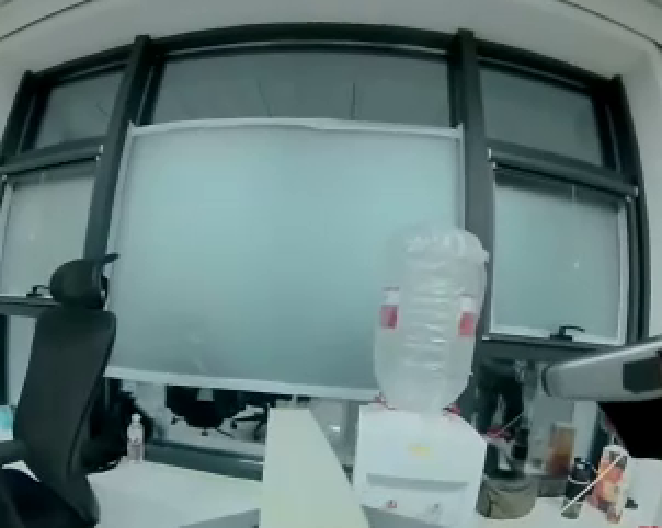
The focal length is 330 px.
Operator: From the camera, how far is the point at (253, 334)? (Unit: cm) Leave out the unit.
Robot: 137.3
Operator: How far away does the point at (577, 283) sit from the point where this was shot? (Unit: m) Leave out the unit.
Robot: 1.373
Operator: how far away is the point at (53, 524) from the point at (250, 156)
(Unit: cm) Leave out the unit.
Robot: 155.5
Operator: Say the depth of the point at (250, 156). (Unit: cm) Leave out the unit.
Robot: 152.1
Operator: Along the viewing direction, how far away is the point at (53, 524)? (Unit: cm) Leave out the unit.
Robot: 49.4
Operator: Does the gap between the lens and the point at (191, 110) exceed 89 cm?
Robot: yes
